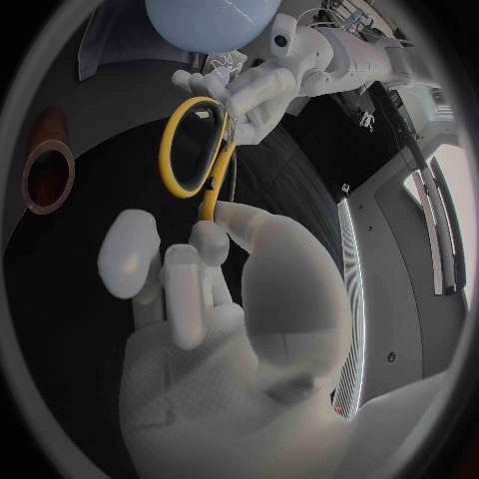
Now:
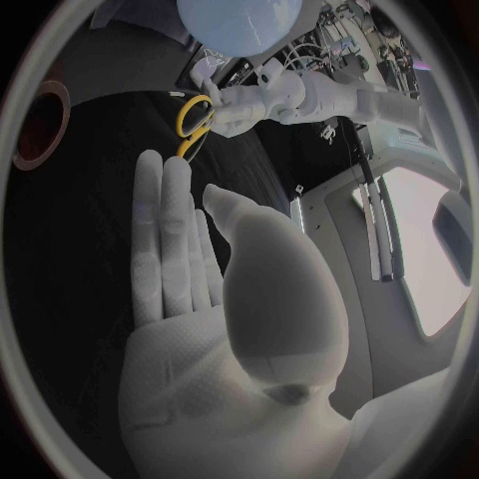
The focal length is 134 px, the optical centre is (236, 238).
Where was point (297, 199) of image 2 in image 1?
[345, 199]
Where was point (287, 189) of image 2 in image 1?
[333, 190]
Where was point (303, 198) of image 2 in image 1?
[351, 197]
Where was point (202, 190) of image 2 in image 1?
hidden
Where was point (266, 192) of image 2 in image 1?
[310, 197]
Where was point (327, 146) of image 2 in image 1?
[369, 134]
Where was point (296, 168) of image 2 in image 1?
[340, 165]
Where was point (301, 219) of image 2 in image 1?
[351, 221]
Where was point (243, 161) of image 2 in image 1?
[282, 168]
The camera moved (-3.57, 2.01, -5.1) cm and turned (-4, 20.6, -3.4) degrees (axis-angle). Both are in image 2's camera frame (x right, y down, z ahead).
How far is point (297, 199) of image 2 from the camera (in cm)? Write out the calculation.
Match in image 1: (345, 199)
Lens distortion: too large to triangulate
Depth by eye ≈ 239.2 cm
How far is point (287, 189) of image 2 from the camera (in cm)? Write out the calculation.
Match in image 1: (333, 190)
Lens distortion: too large to triangulate
Depth by eye ≈ 241.6 cm
